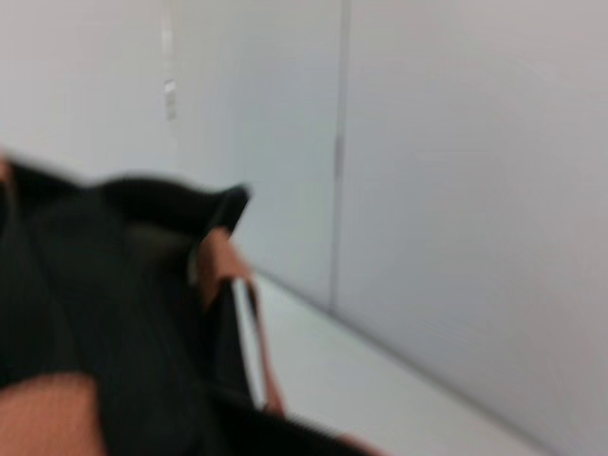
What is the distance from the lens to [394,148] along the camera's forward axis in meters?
0.577

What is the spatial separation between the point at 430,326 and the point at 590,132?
248 millimetres

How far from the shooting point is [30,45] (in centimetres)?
77.9

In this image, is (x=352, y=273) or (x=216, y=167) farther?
(x=216, y=167)

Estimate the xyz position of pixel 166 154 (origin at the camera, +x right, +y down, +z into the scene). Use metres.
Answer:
(-0.235, -0.123, 0.942)

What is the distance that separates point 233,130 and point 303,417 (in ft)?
1.391

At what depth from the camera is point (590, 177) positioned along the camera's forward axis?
43.2 cm

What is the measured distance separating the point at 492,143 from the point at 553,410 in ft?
0.767

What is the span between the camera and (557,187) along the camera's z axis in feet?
1.489

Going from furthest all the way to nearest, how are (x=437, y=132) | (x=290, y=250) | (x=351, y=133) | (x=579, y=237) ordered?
(x=290, y=250) > (x=351, y=133) > (x=437, y=132) > (x=579, y=237)

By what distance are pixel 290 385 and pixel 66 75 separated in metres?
0.550

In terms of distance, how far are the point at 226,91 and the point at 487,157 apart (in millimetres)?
420

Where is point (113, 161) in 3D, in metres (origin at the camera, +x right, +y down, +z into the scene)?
(-0.304, -0.104, 0.892)

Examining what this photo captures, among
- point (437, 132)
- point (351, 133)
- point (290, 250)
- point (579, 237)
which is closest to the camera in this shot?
point (579, 237)

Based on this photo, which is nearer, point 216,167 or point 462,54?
point 462,54

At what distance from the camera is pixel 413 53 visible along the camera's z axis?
536 mm

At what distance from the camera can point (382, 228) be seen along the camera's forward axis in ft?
2.006

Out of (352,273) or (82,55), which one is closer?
(352,273)

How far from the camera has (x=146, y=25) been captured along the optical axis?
0.866 metres

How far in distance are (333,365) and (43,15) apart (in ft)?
1.970

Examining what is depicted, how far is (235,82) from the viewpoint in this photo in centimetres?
77.1

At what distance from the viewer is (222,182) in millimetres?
848

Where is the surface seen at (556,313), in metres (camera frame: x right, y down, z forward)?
(0.202, 0.069, 0.477)
